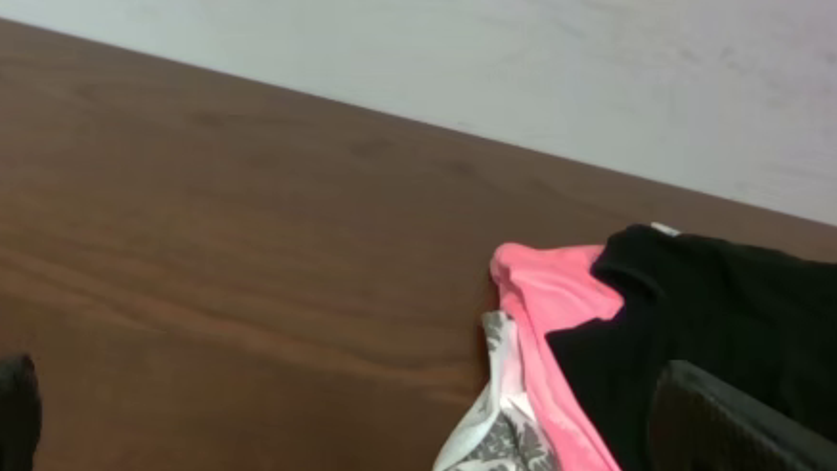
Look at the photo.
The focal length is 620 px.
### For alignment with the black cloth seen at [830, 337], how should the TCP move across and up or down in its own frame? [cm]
28.5cm right, then 16.4cm down

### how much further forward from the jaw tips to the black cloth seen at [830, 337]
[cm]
22.2cm

